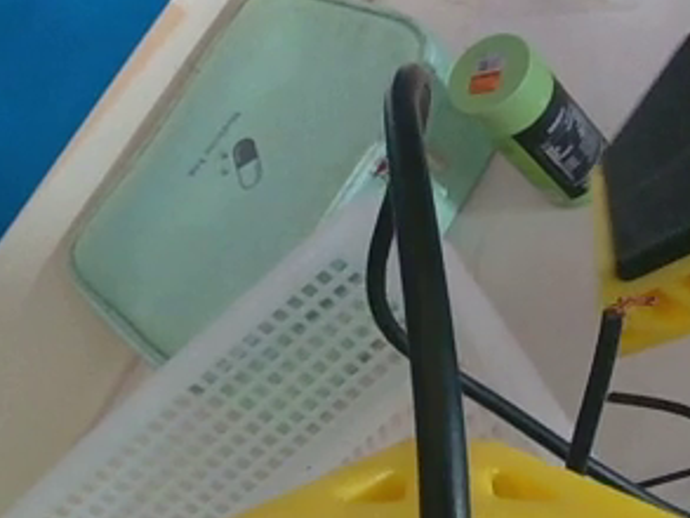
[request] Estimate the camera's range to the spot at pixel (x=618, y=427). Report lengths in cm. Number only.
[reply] 45.3
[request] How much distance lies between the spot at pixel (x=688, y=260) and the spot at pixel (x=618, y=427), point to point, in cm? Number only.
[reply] 31.0
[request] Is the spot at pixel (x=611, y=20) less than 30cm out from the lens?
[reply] no
